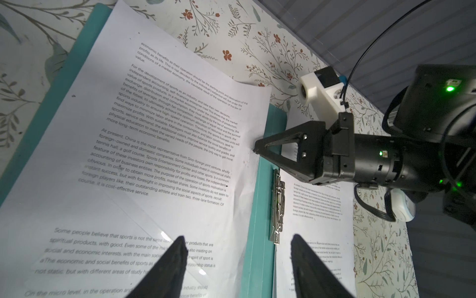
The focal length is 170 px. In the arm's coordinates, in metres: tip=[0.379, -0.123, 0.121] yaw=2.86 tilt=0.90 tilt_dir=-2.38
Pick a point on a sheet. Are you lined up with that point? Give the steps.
Sheet: at (139, 172)
Where the gripper would land if lowered straight down: (183, 224)
Error right in the picture ≈ -0.047 m
Error up in the picture ≈ 0.049 m
Picture right, in the arm's axes = (cos(yaw), sin(yaw)) = (cos(2.86), sin(2.86)) = (-0.961, 0.278)
Picture up, in the arm's axes = (-sin(yaw), cos(yaw)) = (-0.278, -0.961)
Move = error right * picture right + error up * picture up = -0.047 * (-0.961, 0.278) + 0.049 * (-0.278, -0.961) = (0.032, -0.060) m
Target = tip + move = (0.379, -0.123) + (0.032, -0.060) = (0.411, -0.183) m
Length of the move = sqrt(0.032^2 + (-0.060)^2) = 0.068 m
Lined up (within 0.02 m)? 0.068 >= 0.02, so no
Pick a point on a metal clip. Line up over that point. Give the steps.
Metal clip: at (278, 184)
Where the gripper would land if lowered straight down: (183, 224)
Error right in the picture ≈ 0.141 m
Error up in the picture ≈ 0.045 m
Picture right, in the arm's axes = (cos(yaw), sin(yaw)) = (cos(2.86), sin(2.86)) = (-0.961, 0.278)
Picture up, in the arm's axes = (-sin(yaw), cos(yaw)) = (-0.278, -0.961)
Move = error right * picture right + error up * picture up = 0.141 * (-0.961, 0.278) + 0.045 * (-0.278, -0.961) = (-0.148, -0.004) m
Target = tip + move = (0.379, -0.123) + (-0.148, -0.004) = (0.231, -0.127) m
Length of the move = sqrt((-0.148)^2 + (-0.004)^2) = 0.148 m
Lined up already (within 0.02 m)? 0.148 >= 0.02, so no
